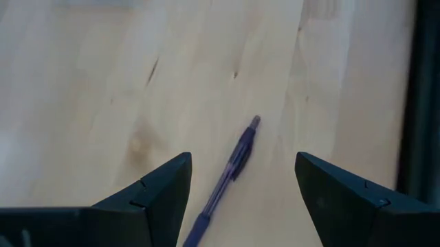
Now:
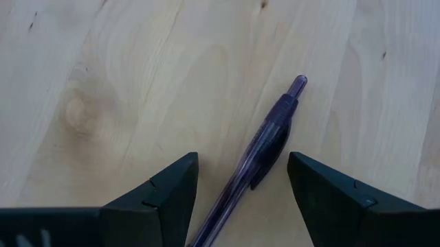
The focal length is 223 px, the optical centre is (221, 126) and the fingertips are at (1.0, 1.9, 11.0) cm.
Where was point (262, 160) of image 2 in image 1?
[237, 164]
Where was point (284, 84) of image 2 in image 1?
[248, 121]
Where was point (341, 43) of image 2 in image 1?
[282, 94]
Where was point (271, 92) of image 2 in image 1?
[241, 127]
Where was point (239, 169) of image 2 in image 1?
[226, 169]
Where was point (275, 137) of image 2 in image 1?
[244, 151]
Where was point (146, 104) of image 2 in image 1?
[174, 138]
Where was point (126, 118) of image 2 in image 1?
[164, 146]
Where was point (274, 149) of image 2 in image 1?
[244, 158]
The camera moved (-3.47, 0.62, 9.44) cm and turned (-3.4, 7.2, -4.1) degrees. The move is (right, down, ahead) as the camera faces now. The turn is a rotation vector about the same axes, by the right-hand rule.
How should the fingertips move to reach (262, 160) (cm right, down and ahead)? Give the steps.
Same point in image 1: (237, 164)
Lens distortion: small
Corrected for the turn = (237, 164) rotated by (3.4, -7.2, 4.1) degrees = (207, 151)
Shift in x = 207 - 262 = -55 px
Pixels from centre = 207 - 221 = -14 px
Depth = (focal length × move right - pixels from centre × move ahead) / shift = (223 × (-3.47) - (-14) × 9.44) / (-55) = (-773.81 - (-132.16)) / (-55) = -641.65 / (-55) = 11.7 cm
Right of the camera = (x - centre x) × depth / focal length = (262 - 221) × 11.7 / 223 = 2.2 cm
Down from the camera = (y - centre y) × depth / focal length = (160 - 126) × 11.7 / 223 = 1.8 cm
Offset = (right, down, depth) - fingertips = (2.2, 1.8, 11.7) - (1.0, 1.9, 11.0) = (1.2, -0.1, 0.7) cm
If I closed now, would that point be between the fingertips? maybe
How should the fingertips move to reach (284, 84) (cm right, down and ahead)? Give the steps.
Same point in image 1: (248, 121)
Lens distortion: small
Corrected for the turn = (248, 121) rotated by (3.4, -7.2, 4.1) degrees = (221, 109)
Shift in x = 221 - 284 = -63 px
Pixels from centre = 221 - 221 = 0 px
Depth = (focal length × move right - pixels from centre × move ahead) / shift = (223 × (-3.47) - 0 × 9.44) / (-63) = (-773.81 - 0) / (-63) = -773.81 / (-63) = 12.3 cm
Right of the camera = (x - centre x) × depth / focal length = (284 - 221) × 12.3 / 223 = 3.5 cm
Down from the camera = (y - centre y) × depth / focal length = (84 - 126) × 12.3 / 223 = -2.3 cm
Offset = (right, down, depth) - fingertips = (3.5, -2.3, 12.3) - (1.0, 1.9, 11.0) = (2.5, -4.2, 1.3) cm
If I closed now, would that point be between the fingertips? no
